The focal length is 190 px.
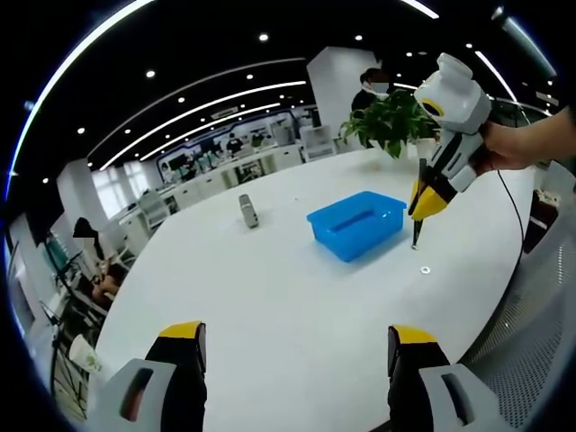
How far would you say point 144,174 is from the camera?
4057mm

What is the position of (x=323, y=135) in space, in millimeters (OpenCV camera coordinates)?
(412, -1597, 2785)

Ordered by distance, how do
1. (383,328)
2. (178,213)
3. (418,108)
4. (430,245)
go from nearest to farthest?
(383,328) < (430,245) < (418,108) < (178,213)

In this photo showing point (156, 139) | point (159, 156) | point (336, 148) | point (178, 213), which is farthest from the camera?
point (159, 156)

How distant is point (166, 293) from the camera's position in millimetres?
338

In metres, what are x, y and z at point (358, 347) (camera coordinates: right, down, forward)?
(0.068, 0.129, 0.180)

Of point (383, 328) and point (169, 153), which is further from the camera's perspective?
point (169, 153)

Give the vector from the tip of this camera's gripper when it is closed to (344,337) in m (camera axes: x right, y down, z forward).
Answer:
(0.051, 0.064, 0.082)

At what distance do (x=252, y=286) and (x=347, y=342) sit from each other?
0.186 meters

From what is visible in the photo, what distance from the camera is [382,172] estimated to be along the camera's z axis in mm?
679

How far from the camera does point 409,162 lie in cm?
74.4

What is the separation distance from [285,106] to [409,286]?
17.401 ft

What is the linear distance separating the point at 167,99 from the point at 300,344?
4.712 m

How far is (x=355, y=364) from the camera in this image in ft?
0.535

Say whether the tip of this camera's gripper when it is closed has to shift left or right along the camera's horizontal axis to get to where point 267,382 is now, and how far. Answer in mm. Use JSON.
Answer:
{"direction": "left", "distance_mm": 38}

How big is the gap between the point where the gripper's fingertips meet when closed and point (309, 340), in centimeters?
11.5

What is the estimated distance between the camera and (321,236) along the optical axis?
34.5 cm

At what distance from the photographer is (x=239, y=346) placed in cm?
21.4

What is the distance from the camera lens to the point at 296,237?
41.6 centimetres

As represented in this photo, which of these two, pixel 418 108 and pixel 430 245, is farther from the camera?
pixel 418 108

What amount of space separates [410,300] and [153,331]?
0.435 m

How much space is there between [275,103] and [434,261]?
5258 millimetres

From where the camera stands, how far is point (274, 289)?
0.967ft

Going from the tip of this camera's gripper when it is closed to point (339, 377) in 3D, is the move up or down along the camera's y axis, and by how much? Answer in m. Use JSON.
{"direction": "down", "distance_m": 0.093}

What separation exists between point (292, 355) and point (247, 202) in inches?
15.90

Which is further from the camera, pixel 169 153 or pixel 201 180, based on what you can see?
pixel 169 153

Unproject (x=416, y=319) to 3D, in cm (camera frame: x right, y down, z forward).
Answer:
(14.5, 10.5, 18.4)
